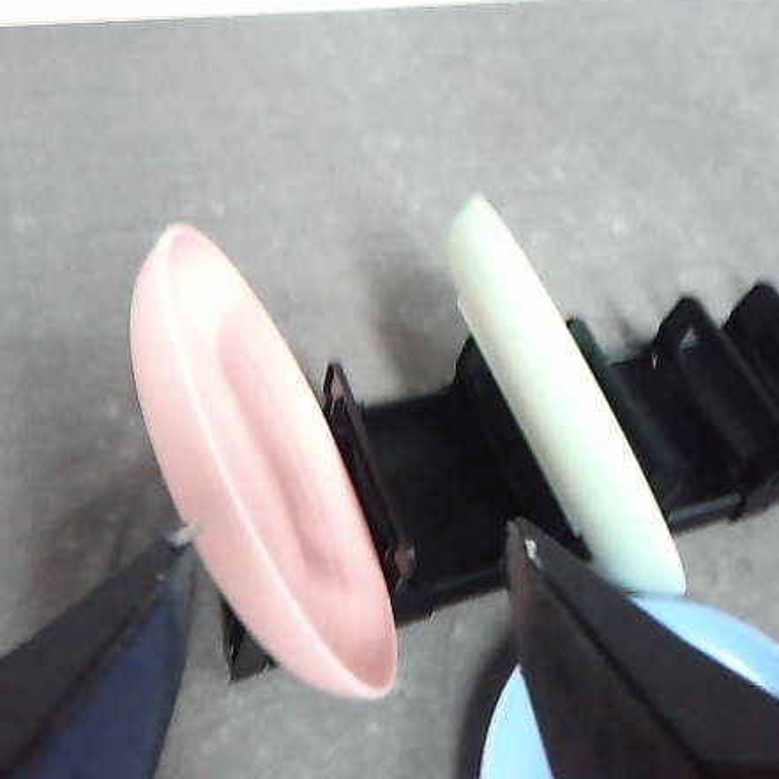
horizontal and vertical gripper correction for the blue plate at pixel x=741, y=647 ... 19.1 centimeters right, 20.4 centimeters down
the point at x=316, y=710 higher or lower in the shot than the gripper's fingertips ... lower
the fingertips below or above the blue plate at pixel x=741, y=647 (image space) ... above
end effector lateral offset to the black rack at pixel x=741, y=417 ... 22.1 centimeters right
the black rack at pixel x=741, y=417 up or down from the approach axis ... down
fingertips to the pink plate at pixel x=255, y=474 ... 25.1 centimeters
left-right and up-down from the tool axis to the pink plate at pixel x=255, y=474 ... 4.6 centimeters left, 10.9 centimeters down
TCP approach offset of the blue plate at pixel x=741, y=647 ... 21.8 centimeters
